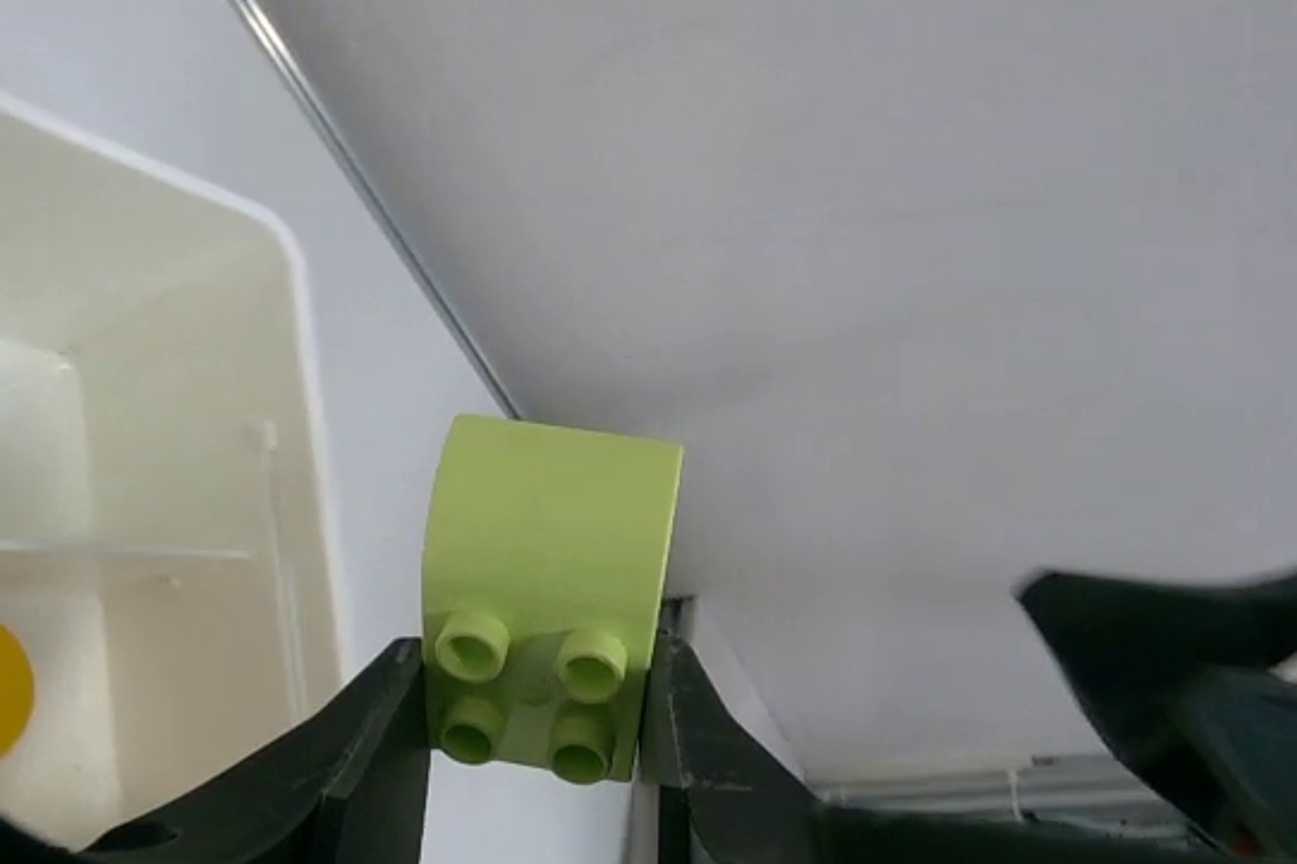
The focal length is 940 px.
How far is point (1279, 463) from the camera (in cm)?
53.7
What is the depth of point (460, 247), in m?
0.53
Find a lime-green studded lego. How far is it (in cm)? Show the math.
Location: (549, 515)
Opposite edges: (423, 582), (657, 618)
Size in pixels = sqrt((657 - 423)**2 + (618 - 582)**2) = 237 px
Physical size ~ 3.2 cm
Depth = focal length * physical size / size in pixels = 940 * 3.2 / 237 = 12.7 cm
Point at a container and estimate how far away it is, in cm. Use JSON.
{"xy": [58, 429], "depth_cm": 28.7}
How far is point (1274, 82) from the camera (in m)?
0.40
